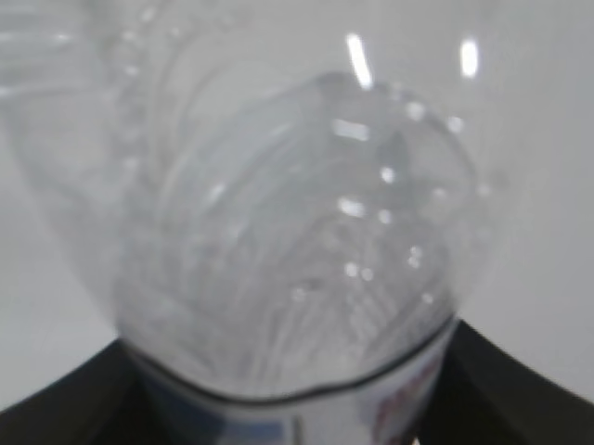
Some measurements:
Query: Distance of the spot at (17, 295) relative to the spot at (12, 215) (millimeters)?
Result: 61
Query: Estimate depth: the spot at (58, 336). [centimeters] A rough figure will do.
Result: 38
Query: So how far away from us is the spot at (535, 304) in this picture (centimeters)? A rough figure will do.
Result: 28
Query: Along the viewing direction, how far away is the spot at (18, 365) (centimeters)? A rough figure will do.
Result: 35
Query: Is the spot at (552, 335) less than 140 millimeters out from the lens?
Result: No.
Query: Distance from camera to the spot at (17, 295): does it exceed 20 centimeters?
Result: Yes.
